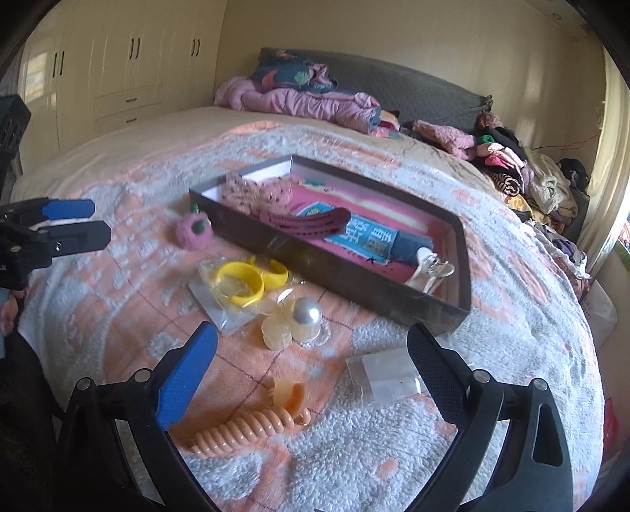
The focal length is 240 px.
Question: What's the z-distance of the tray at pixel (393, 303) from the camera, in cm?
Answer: Its depth is about 18.5 centimeters.

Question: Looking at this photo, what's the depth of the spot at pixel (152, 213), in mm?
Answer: The spot at pixel (152, 213) sits about 247 millimeters away.

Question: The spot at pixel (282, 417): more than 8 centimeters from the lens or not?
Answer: Yes

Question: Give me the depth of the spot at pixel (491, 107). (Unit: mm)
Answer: Somewhere near 1303 millimeters.

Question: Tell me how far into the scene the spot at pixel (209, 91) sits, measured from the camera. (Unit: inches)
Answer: It's roughly 88.7 inches from the lens.

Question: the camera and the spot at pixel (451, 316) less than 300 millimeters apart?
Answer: Yes

